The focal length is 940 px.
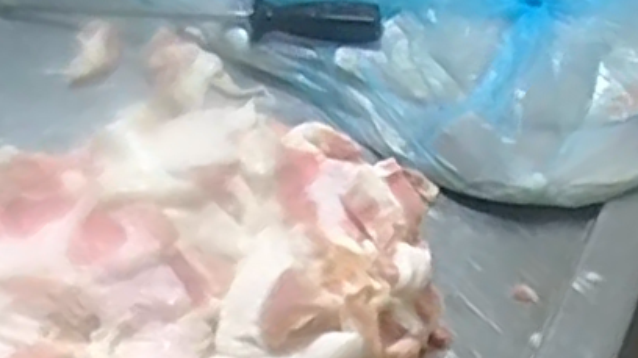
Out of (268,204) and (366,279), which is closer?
(366,279)

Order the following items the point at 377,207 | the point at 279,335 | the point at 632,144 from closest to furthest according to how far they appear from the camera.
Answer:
the point at 279,335 → the point at 377,207 → the point at 632,144

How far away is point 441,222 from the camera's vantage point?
75.7 centimetres

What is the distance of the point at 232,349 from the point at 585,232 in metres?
0.33

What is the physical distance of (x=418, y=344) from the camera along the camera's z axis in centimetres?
55.1

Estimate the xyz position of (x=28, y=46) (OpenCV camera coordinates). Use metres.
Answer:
(-0.281, -0.129, 0.914)

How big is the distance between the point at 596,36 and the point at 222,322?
46.2cm

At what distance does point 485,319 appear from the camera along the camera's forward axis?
682mm

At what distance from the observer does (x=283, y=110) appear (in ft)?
2.75

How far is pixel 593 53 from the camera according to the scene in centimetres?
81.4

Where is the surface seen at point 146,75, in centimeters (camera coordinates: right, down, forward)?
(-15.6, -9.4, 84.9)

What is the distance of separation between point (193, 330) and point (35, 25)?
49.6 cm

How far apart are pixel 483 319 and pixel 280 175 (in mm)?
191

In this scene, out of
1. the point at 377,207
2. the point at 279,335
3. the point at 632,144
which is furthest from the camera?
the point at 632,144

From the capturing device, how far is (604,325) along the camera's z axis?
656 mm

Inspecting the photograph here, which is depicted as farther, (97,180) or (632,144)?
(632,144)

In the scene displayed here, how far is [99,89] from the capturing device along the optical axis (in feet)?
2.79

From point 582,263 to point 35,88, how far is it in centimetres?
51.0

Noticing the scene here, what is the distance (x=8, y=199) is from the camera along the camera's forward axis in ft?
1.92

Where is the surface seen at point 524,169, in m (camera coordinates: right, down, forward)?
(0.163, -0.007, 0.739)

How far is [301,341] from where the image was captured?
1.809 feet

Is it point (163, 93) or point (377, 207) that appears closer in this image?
point (377, 207)

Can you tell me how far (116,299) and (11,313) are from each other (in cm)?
5.7
